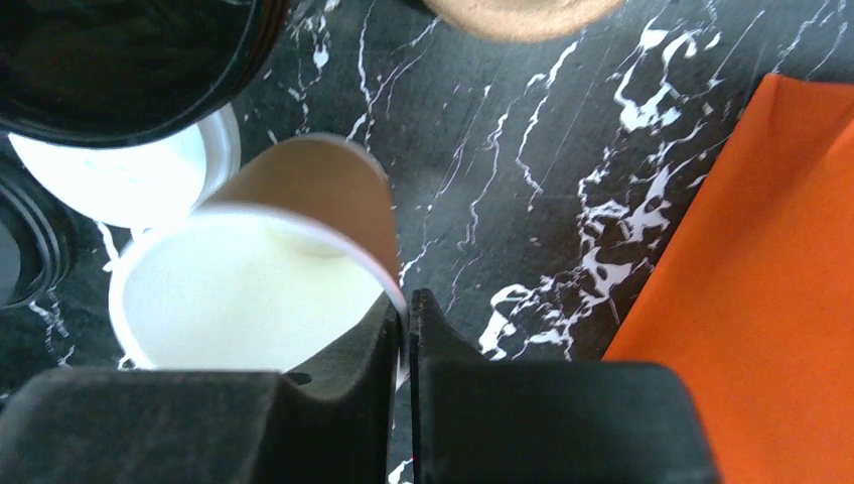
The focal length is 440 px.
(1) How should the gripper move laterally to line up with the black cup at (123, 68): to the right or to the left?
Solution: left
(2) which direction should the gripper slide sideways so it gets closer to the white-lidded cup at (244, 284)?
Solution: left
(3) Moving 3 cm along the pointing direction, do the gripper's fingertips undershoot the black cup at (123, 68)?
Solution: no
(4) To get the black cup at (123, 68) onto the white-lidded cup at (244, 284), is the required image direction down or up?
Solution: down
